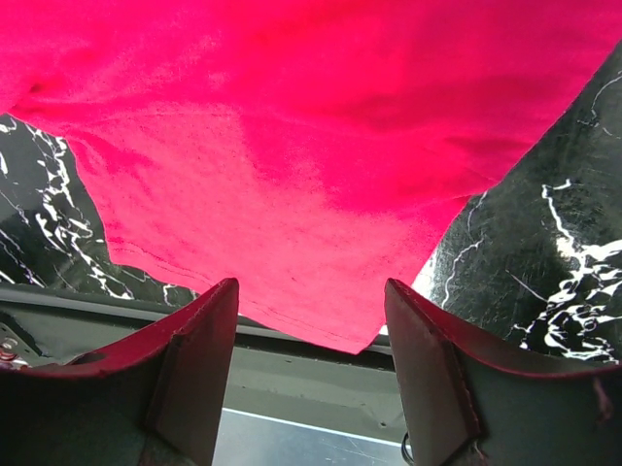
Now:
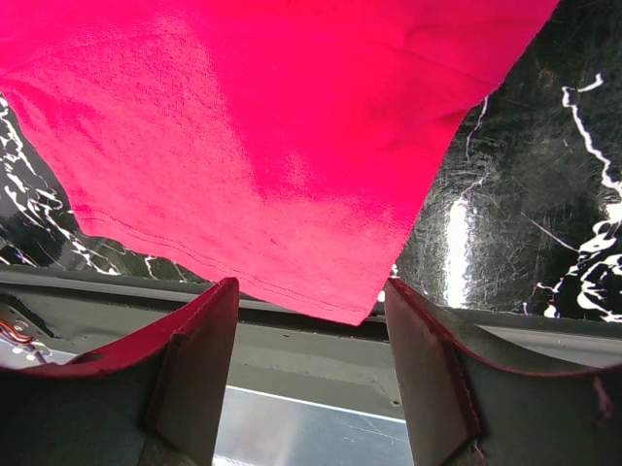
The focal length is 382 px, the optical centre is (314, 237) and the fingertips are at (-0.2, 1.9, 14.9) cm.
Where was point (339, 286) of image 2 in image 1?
[347, 320]
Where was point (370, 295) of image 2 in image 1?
[374, 328]
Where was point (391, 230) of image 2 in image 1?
[400, 276]
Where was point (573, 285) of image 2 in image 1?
[542, 327]
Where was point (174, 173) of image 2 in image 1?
[214, 217]
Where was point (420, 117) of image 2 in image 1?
[436, 197]
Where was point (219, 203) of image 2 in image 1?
[250, 245]
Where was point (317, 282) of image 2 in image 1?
[328, 315]
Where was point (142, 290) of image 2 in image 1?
[152, 314]
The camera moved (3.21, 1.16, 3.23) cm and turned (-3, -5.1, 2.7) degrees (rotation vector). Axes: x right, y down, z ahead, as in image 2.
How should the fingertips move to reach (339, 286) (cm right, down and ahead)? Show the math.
In image 1: (347, 320)
Lens distortion: small
With the camera's turn undone = (347, 320) rotated by (3, 5.1, -2.7) degrees = (385, 298)
Parallax in x = 385 - 339 = 46 px
Pixels from centre = 385 - 314 = 71 px
Depth = (focal length * move right - pixels from centre * move ahead) / parallax = (382 * 3.21 - 71 * 3.23) / 46 = (1226.22 - 229.33) / 46 = 996.89 / 46 = 21.7 cm
Right of the camera = (x - centre x) * depth / focal length = (339 - 314) * 21.7 / 382 = 1.4 cm
Down from the camera = (y - centre y) * depth / focal length = (286 - 237) * 21.7 / 382 = 2.8 cm
From the fingertips = (right, down, depth) - fingertips = (1.4, 2.8, 21.7) - (-0.2, 1.9, 14.9) = (1.6, 0.9, 6.8) cm
Would closing now pinch that exact spot? no
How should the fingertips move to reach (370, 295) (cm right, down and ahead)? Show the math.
In image 1: (374, 328)
Lens distortion: small
With the camera's turn undone = (374, 328) rotated by (3, 5.1, -2.7) degrees = (412, 305)
Parallax in x = 412 - 370 = 42 px
Pixels from centre = 412 - 314 = 98 px
Depth = (focal length * move right - pixels from centre * move ahead) / parallax = (382 * 3.21 - 98 * 3.23) / 42 = (1226.22 - 316.54) / 42 = 909.68 / 42 = 21.7 cm
Right of the camera = (x - centre x) * depth / focal length = (370 - 314) * 21.7 / 382 = 3.2 cm
Down from the camera = (y - centre y) * depth / focal length = (295 - 237) * 21.7 / 382 = 3.3 cm
From the fingertips = (right, down, depth) - fingertips = (3.2, 3.3, 21.7) - (-0.2, 1.9, 14.9) = (3.4, 1.4, 6.8) cm
Would closing now pinch that exact spot? no
